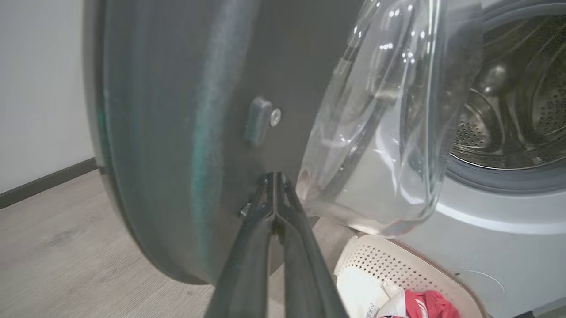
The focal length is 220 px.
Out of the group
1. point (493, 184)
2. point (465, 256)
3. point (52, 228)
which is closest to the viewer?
point (493, 184)

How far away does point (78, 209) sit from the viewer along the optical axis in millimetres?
648

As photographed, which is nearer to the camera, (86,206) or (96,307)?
(96,307)

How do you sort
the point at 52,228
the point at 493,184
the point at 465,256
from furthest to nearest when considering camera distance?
1. the point at 52,228
2. the point at 465,256
3. the point at 493,184

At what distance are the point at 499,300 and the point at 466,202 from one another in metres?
0.281

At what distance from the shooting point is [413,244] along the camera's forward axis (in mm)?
569

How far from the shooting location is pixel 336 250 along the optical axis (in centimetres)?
64.1

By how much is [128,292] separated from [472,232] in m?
0.799

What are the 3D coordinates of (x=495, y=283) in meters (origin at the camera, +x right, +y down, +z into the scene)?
(0.500, 0.306, 0.474)

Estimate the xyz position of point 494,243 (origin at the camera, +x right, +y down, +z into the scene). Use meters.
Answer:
(0.455, 0.194, 0.440)

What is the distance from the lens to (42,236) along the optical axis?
569 millimetres

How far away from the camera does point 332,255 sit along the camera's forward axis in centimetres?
62.6

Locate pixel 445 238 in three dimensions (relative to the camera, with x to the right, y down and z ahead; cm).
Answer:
(39.0, 20.4, 50.5)

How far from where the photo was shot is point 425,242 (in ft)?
1.784

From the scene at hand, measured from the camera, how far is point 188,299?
50.7 cm

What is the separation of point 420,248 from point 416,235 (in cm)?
4.6

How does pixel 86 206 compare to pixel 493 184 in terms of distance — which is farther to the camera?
pixel 86 206

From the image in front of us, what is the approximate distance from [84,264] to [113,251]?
67 millimetres

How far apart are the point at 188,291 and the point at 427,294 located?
0.562 meters

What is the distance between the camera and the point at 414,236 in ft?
1.824

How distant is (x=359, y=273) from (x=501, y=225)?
1.110 feet

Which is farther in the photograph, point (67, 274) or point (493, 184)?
point (67, 274)

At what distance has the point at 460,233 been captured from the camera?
1.569 feet
